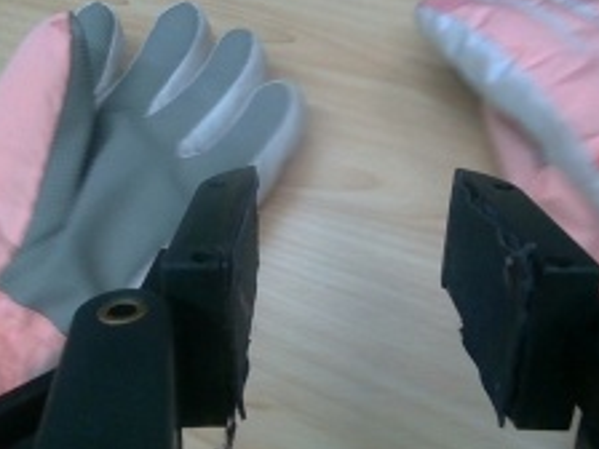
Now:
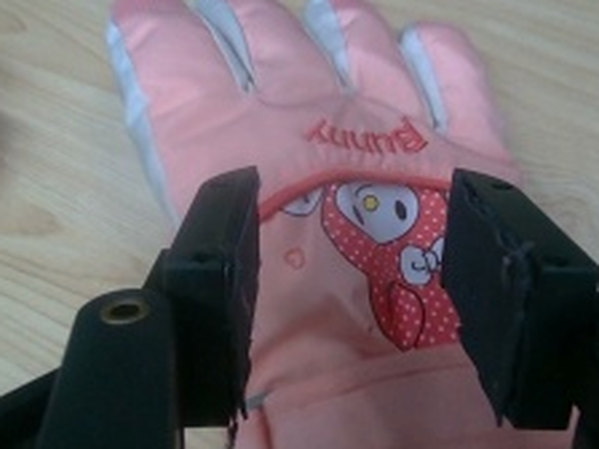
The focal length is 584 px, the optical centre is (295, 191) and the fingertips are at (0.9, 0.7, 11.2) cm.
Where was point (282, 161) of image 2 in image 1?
out of view
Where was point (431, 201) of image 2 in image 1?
out of view
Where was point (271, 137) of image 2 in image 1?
out of view
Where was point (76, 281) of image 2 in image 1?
[408, 220]
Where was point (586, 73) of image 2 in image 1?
out of view
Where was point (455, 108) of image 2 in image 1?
out of view
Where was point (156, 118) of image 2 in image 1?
[528, 69]
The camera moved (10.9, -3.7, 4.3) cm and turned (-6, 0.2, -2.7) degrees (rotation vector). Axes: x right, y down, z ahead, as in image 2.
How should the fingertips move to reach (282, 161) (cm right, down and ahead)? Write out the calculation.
Match in image 1: out of view, so can't triangulate
Depth ~ 12.4 cm
Right of the camera = (x - centre x) * depth / focal length = (282 - 295) * 12.4 / 584 = -0.3 cm
Down from the camera = (y - centre y) * depth / focal length = (161 - 191) * 12.4 / 584 = -0.6 cm
Offset = (right, down, depth) - fingertips = (-0.3, -0.6, 12.4) - (0.9, 0.7, 11.2) = (-1.2, -1.3, 1.2) cm
Between the fingers? no
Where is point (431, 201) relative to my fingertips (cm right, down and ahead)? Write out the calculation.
Match in image 1: out of view, so can't triangulate
Depth ~ 13.3 cm
Right of the camera = (x - centre x) * depth / focal length = (431 - 295) * 13.3 / 584 = 3.1 cm
Down from the camera = (y - centre y) * depth / focal length = (201 - 191) * 13.3 / 584 = 0.2 cm
Offset = (right, down, depth) - fingertips = (3.1, 0.2, 13.3) - (0.9, 0.7, 11.2) = (2.2, -0.5, 2.1) cm
Between the fingers? no
